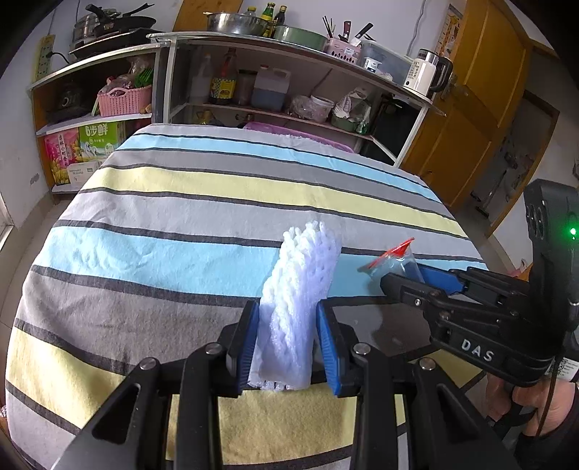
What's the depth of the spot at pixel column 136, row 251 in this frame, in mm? Approximately 134 millimetres.
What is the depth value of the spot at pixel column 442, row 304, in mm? The depth is 105 millimetres.
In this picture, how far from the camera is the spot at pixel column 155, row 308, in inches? Looks like 4.5 inches.
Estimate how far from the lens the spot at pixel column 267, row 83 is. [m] Maybe 0.799 metres.
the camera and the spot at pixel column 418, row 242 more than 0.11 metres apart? yep
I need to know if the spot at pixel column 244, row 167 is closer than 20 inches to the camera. yep
